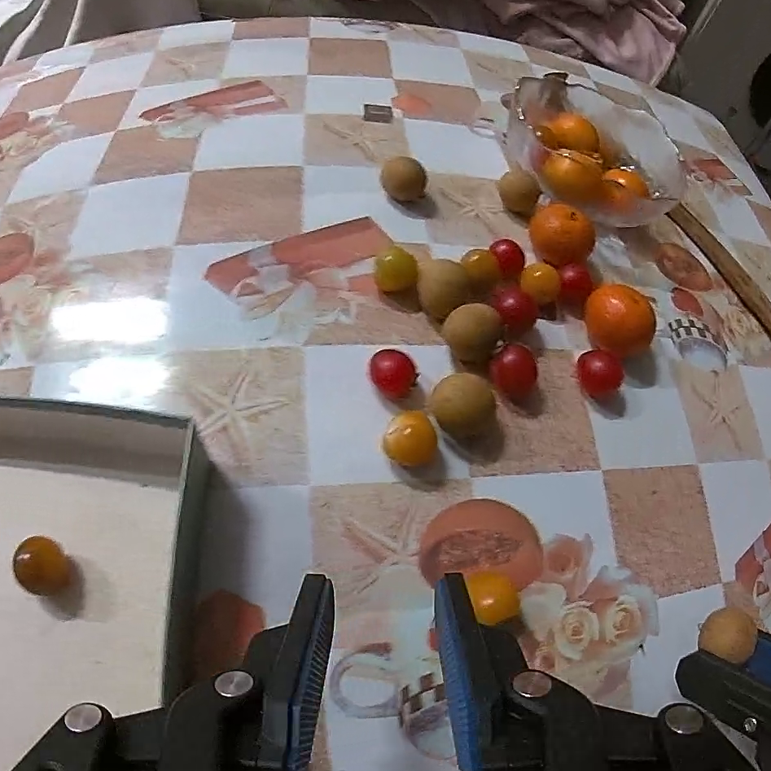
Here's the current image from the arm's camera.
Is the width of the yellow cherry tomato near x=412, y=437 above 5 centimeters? no
